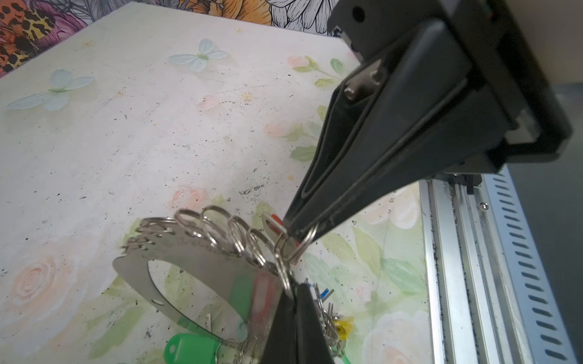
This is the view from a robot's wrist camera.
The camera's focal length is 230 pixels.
Distance of point (306, 265) relative to point (447, 350)?
A) 15.1 cm
B) 7.3 cm
A

Estimate the camera's range to point (360, 22).
A) 4.0 cm
B) 6.1 cm
C) 14.2 cm
D) 9.3 cm
D

Is point (447, 350) more remote from the camera than point (249, 145)?
A) Yes
B) No
B

Could you estimate how far point (94, 293) is from the camera?
A) 23.1 cm
B) 33.7 cm
C) 15.8 cm
D) 49.1 cm
A

Relative to point (487, 99), how far back does point (306, 265) sit?
A) 17.8 cm
B) 8.8 cm
C) 12.5 cm
A

Let me know the depth of point (243, 158).
A) 55.2 cm
B) 32.1 cm
B

